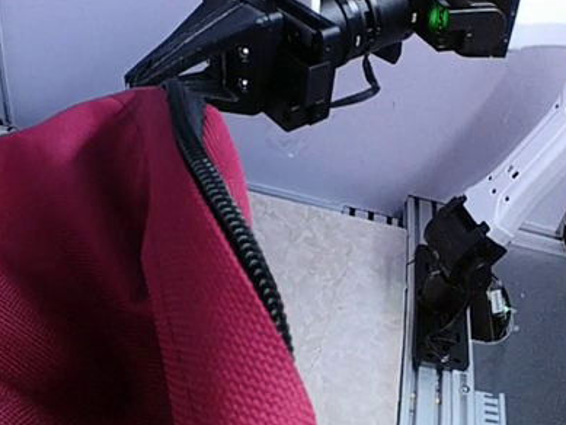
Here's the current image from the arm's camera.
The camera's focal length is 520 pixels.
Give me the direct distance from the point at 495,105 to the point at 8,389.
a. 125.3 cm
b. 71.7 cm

b

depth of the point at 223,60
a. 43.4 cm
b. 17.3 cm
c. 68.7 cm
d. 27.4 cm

d

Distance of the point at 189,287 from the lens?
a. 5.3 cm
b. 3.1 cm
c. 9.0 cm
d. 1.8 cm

c

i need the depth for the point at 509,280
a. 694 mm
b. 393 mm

a

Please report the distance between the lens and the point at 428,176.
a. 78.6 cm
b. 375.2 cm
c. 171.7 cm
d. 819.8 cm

a

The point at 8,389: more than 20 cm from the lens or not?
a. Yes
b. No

b

